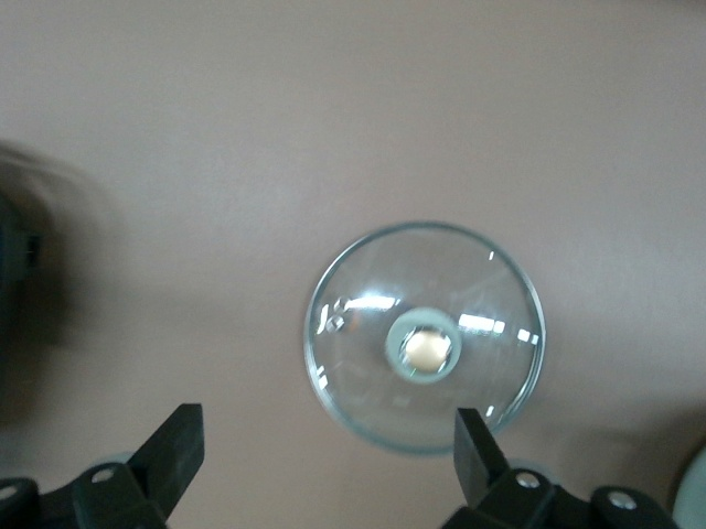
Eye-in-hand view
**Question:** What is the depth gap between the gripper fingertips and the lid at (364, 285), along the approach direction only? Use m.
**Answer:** 0.284m

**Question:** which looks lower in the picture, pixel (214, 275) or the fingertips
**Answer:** the fingertips

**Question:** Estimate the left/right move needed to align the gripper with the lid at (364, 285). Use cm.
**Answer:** 1.8cm right

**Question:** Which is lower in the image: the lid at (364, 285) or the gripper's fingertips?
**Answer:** the gripper's fingertips

